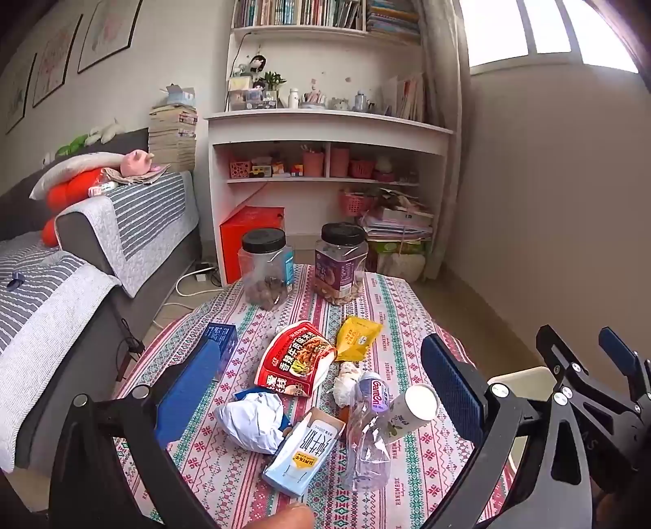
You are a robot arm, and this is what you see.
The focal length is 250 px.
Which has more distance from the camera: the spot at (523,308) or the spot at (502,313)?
spot at (502,313)
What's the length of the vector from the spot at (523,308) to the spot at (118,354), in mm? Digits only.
1352
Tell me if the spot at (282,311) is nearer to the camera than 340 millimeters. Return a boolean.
false
